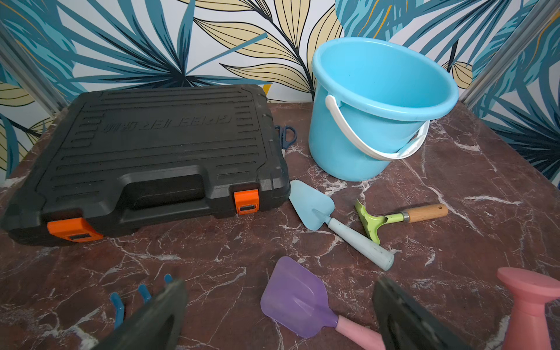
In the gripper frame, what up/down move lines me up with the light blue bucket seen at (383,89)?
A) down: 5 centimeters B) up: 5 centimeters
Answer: B
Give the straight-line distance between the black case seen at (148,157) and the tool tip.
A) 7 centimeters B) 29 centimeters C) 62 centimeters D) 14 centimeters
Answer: B
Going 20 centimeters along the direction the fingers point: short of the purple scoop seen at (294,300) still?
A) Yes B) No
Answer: B
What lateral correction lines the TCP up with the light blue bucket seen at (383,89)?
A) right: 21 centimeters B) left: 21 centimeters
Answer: A
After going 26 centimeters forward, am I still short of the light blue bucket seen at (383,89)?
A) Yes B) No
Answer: A
